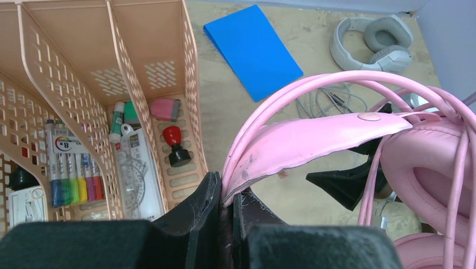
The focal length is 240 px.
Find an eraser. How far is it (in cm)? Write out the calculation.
Pixel: (164, 106)
Edge pixels: (163, 120), (166, 98)
Size in pixels = sqrt((166 - 163)^2 + (120 - 98)^2) = 22 px
Physical size ≈ 4.7 cm
Distance = focal length * physical size / size in pixels = 240 * 4.7 / 22 = 51.3 cm
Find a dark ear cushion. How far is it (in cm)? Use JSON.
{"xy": [385, 33], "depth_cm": 64.1}
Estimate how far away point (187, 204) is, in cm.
9.2
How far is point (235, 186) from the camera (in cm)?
10.9
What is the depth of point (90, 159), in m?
0.42
